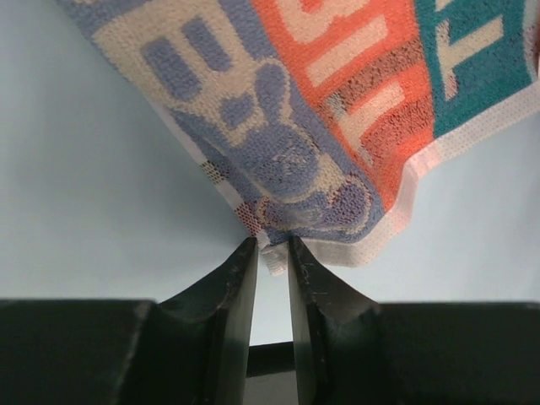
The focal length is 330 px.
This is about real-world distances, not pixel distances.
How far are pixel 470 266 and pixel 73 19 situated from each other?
248 millimetres

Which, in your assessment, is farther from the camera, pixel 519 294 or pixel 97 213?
pixel 519 294

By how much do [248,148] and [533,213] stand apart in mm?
213

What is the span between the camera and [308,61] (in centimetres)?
12.3

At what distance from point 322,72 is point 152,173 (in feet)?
0.243

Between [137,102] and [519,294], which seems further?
[519,294]

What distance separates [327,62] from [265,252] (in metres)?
0.085

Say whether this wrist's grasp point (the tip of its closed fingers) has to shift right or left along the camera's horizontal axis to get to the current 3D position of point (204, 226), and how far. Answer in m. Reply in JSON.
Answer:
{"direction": "left", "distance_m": 0.024}

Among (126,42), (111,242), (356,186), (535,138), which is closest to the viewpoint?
(126,42)

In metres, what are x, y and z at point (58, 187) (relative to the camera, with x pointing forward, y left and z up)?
(0.109, 0.069, 0.005)

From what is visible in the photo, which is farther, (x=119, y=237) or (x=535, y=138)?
(x=535, y=138)

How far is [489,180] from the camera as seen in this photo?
0.189m

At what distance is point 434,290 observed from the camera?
21.5 centimetres

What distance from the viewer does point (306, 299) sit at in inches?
3.16

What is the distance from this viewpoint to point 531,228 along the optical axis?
0.227 metres

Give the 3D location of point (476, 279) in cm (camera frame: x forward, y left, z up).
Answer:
(23.0, -14.8, -5.5)

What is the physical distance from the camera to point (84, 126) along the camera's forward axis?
10.5cm

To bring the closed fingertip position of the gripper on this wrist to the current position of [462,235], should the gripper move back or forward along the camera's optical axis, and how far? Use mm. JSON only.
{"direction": "forward", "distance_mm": 53}

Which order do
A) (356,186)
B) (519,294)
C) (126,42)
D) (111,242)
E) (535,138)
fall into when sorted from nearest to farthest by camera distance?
(126,42) < (111,242) < (356,186) < (535,138) < (519,294)

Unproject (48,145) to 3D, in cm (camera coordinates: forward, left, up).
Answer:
(10.3, 6.8, 1.7)

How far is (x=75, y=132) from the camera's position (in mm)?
105

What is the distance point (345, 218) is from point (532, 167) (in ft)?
0.448

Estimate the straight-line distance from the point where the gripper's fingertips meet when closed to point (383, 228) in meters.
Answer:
0.062

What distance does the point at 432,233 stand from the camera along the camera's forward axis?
7.46 inches

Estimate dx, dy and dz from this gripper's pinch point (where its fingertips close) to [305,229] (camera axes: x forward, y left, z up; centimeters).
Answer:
(0.1, -1.9, 0.5)

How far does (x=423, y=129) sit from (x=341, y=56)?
0.185 ft

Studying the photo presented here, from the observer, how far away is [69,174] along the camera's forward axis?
0.357 ft
